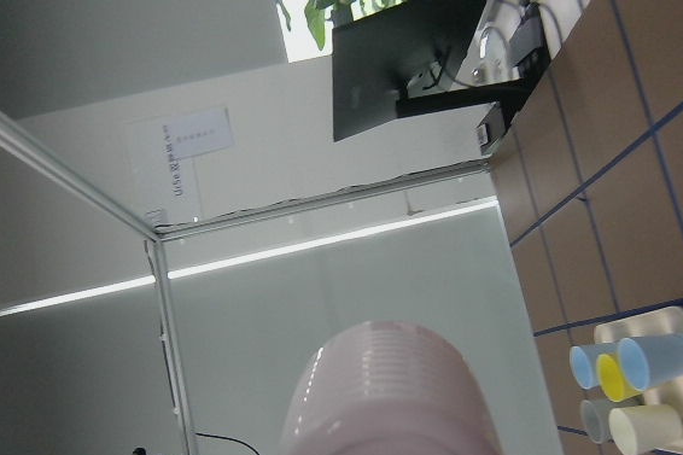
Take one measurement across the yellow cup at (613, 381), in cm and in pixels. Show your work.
Physical size ≈ 7.5 cm
Opposite edges: (597, 359), (627, 398)
Size in pixels = √((627 - 597)² + (398 - 359)²) = 49 px
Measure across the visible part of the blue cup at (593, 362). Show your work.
Physical size ≈ 7.3 cm
Opposite edges: (593, 344), (593, 386)
Size in pixels = 386 - 344 = 42 px
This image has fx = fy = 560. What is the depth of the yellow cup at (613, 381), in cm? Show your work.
Distance from the camera = focal length · physical size / size in pixels = 560 · 7.5 / 49 = 85.7 cm
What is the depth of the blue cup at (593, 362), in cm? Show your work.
Distance from the camera = focal length · physical size / size in pixels = 560 · 7.3 / 42 = 97.3 cm
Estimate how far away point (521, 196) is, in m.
1.306
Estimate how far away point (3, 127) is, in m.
0.810
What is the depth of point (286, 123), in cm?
276.4
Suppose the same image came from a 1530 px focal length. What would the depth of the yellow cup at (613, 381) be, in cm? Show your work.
Distance from the camera = focal length · physical size / size in pixels = 1530 · 7.5 / 49 = 234.2 cm
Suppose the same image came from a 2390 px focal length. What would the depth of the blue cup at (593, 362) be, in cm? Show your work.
Distance from the camera = focal length · physical size / size in pixels = 2390 · 7.3 / 42 = 415.4 cm
